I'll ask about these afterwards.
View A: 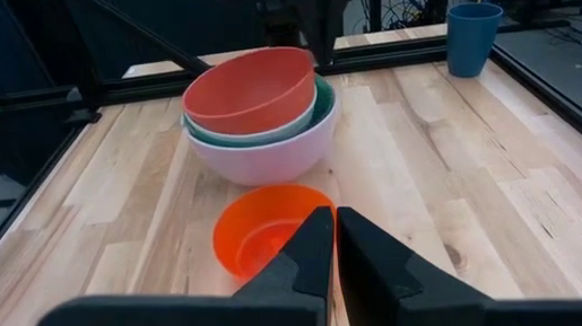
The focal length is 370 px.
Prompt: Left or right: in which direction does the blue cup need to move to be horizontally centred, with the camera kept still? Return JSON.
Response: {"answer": "left"}

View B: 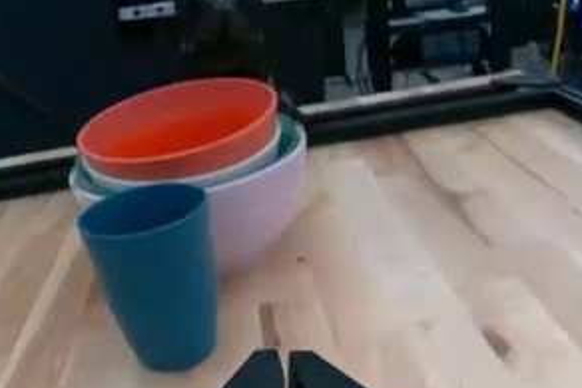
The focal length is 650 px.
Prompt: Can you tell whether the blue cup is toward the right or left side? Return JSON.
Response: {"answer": "left"}

